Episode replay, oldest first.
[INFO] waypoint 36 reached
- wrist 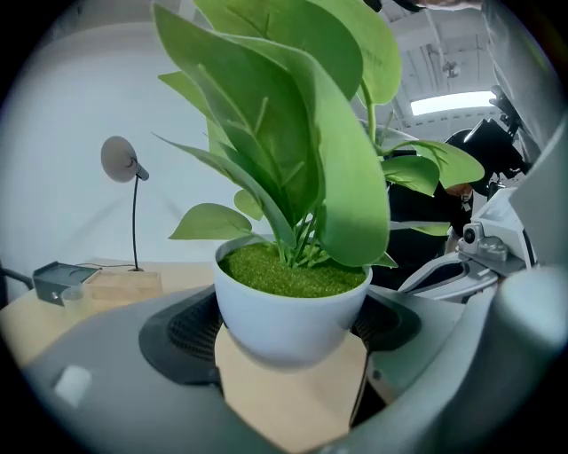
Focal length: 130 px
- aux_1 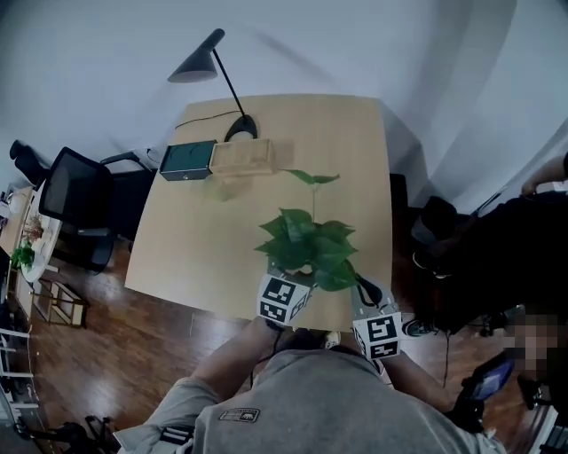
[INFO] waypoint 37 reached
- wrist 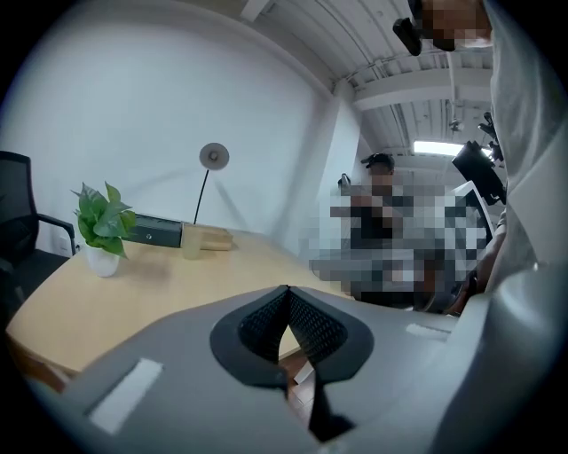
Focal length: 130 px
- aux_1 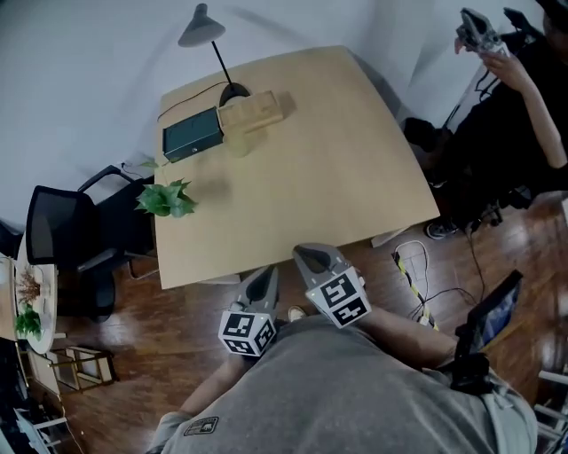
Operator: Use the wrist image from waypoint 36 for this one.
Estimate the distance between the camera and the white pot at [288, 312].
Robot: Maybe 5.7 cm.
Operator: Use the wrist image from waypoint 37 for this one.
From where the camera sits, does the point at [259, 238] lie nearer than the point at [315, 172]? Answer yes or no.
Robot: yes
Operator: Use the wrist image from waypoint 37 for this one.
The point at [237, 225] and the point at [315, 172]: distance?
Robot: roughly 91.7 cm
